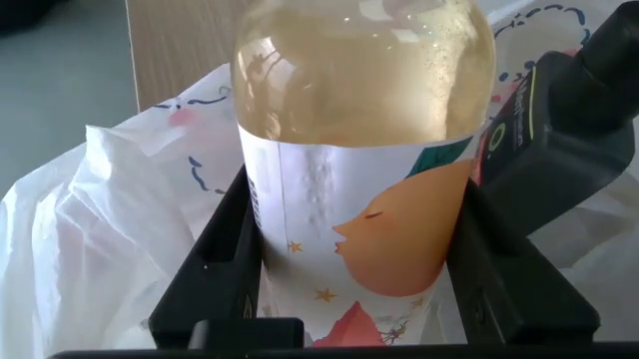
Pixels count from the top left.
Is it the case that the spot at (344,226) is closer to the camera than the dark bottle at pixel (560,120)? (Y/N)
Y

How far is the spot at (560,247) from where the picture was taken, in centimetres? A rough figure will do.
Estimated at 19 cm.

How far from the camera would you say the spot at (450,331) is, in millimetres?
170 mm or so.

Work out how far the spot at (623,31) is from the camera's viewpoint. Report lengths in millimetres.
101 mm or so.

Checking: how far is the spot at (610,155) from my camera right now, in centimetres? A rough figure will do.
The spot at (610,155) sits about 11 cm away.

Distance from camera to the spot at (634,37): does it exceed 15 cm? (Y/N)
N

